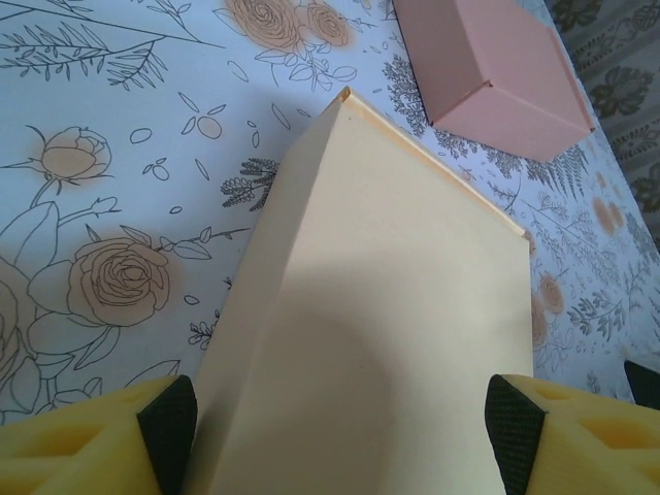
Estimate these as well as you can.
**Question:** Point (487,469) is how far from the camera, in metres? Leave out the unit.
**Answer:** 0.120

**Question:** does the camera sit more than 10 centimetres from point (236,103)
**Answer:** Yep.

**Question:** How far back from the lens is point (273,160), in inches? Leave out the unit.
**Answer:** 6.4

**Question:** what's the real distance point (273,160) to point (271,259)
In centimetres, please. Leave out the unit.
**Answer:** 6.3

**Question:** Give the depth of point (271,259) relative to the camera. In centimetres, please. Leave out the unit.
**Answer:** 11.3

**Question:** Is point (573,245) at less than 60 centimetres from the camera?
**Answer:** Yep.

